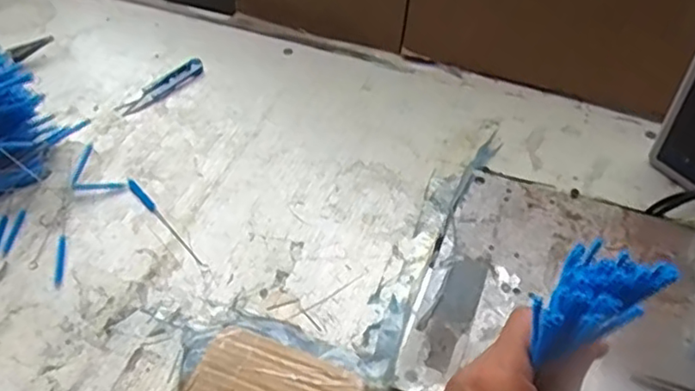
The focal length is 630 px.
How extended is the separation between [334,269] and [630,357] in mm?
231

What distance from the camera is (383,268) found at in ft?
1.71

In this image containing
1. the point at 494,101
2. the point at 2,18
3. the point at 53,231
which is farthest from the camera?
the point at 2,18

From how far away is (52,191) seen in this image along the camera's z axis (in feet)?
1.87

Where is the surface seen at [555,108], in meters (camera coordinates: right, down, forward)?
(0.217, -0.091, 0.661)

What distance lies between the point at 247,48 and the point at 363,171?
0.25m

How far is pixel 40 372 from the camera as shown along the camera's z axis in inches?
17.99

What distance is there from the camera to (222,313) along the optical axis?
0.49 meters

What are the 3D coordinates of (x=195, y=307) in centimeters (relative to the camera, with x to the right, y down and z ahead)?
(-11.9, 8.7, 49.6)

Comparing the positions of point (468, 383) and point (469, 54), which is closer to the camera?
point (468, 383)

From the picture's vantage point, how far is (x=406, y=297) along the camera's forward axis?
0.50 metres

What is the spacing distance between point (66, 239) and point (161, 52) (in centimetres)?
27.9

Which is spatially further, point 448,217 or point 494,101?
point 494,101

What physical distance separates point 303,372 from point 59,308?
0.657 ft

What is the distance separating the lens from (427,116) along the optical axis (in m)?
0.65

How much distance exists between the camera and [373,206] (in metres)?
0.57

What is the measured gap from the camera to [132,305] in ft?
1.62

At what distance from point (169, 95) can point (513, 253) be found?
1.290ft

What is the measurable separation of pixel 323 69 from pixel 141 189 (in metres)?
0.25

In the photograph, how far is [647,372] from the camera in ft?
1.46

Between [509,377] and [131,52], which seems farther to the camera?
[131,52]

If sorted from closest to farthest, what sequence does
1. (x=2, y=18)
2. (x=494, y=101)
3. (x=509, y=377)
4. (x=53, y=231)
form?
1. (x=509, y=377)
2. (x=53, y=231)
3. (x=494, y=101)
4. (x=2, y=18)

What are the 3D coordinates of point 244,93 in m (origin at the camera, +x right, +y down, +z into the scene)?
(-0.110, -0.109, 0.677)
